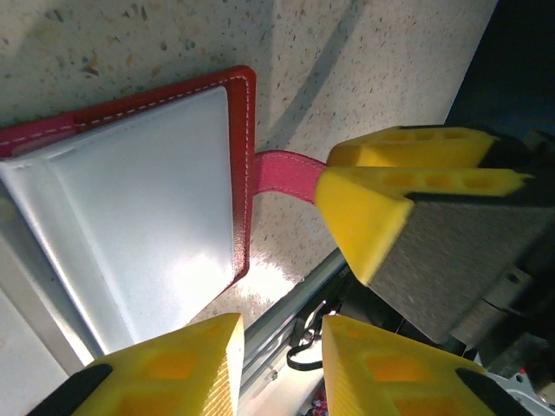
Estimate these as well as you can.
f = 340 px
* **viewer distance to point 63,24:** 7 cm
* **viewer distance to point 270,73:** 13 cm
* **viewer distance to point 9,257:** 7 cm
